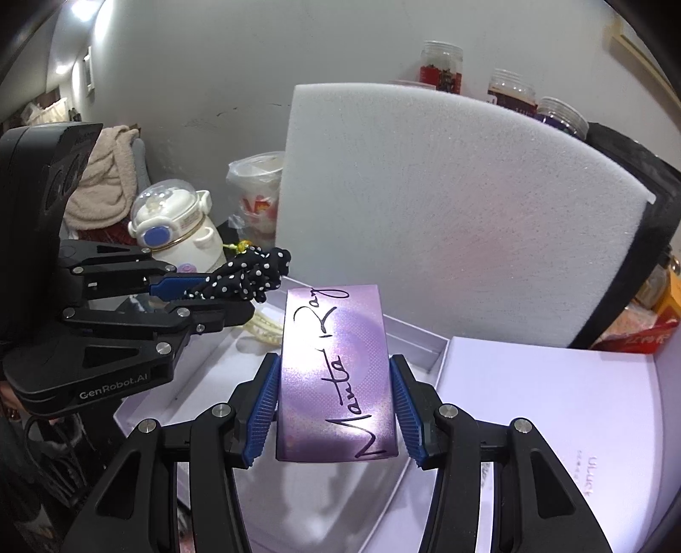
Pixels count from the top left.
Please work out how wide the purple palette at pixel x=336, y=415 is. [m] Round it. Best guess: 0.05 m.
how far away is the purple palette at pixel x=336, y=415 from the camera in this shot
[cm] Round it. 10 cm or so.
